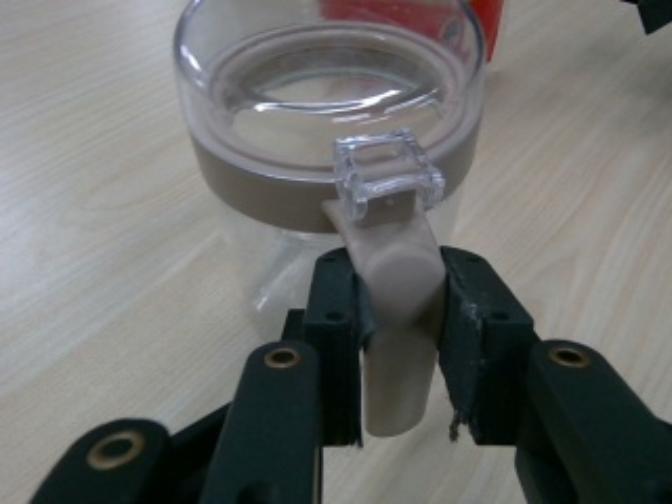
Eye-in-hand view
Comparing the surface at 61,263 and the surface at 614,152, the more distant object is the surface at 614,152.
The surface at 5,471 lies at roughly 15 cm from the camera.
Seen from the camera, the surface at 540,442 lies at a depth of 7 cm.
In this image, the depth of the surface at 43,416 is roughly 16 cm.
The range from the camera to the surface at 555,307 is 18 cm.
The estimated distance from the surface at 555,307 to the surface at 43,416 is 19 cm.
